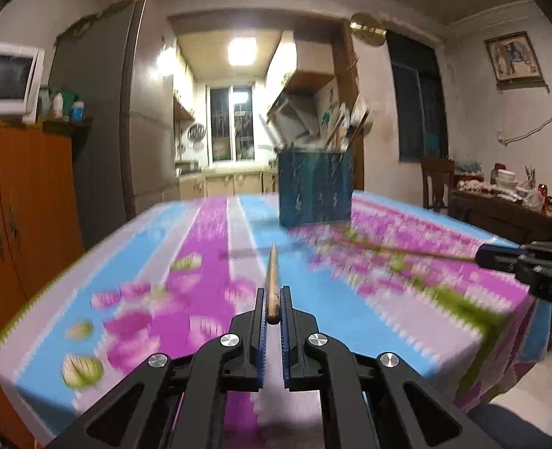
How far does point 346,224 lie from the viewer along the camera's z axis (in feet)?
1.423

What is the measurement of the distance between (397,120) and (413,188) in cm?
59.9

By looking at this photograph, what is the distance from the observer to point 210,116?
3.418 metres

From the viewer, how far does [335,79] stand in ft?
5.917

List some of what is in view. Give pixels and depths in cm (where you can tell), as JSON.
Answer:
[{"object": "cluttered side table", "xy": [513, 205]}, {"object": "wooden chopstick", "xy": [271, 278]}, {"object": "chair", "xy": [437, 179], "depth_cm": 173.3}, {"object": "blue perforated utensil holder", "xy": [315, 188], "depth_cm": 40.5}]

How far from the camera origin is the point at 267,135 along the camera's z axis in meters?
3.558

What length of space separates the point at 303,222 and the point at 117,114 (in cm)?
88.1

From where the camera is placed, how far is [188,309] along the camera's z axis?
7.37 inches

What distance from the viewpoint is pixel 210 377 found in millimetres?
58

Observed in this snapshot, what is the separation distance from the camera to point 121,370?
10.9cm

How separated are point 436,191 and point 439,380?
7.126 ft

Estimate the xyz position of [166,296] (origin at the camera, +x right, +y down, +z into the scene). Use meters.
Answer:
(-0.108, 0.070, 0.206)

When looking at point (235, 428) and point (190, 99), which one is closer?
point (235, 428)

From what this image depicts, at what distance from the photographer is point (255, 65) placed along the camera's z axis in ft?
9.068

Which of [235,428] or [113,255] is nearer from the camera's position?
[235,428]

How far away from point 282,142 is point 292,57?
176.8 centimetres

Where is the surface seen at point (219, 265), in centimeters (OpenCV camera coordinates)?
(-6.9, 5.0, 27.7)
